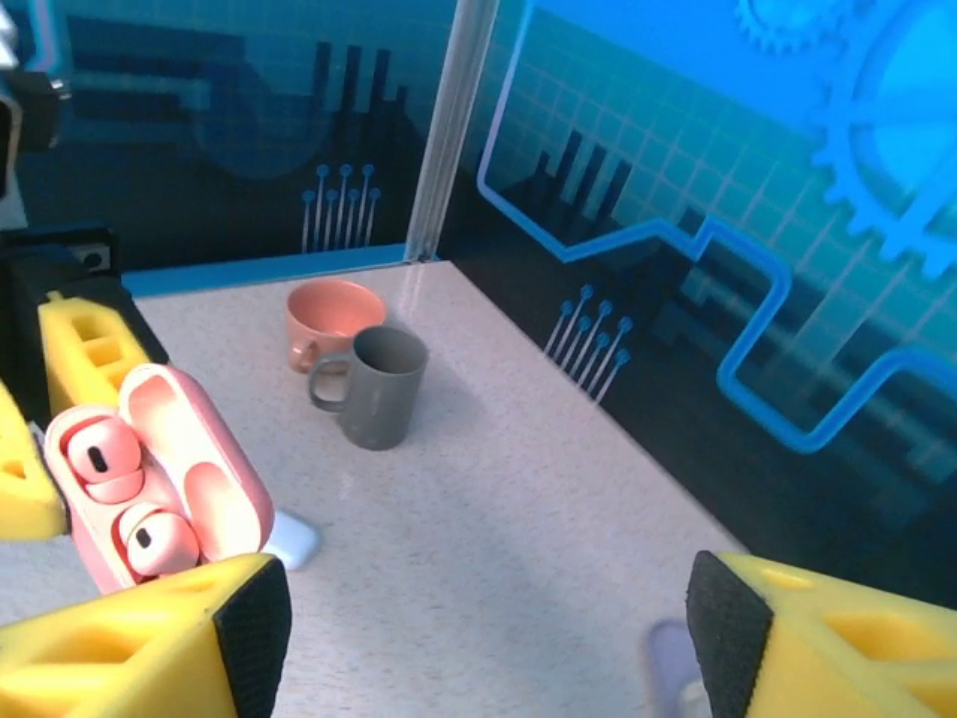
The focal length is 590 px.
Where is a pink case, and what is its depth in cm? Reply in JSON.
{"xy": [201, 477], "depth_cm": 15.2}
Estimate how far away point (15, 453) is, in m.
0.148
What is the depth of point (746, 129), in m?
0.588
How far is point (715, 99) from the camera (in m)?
0.607
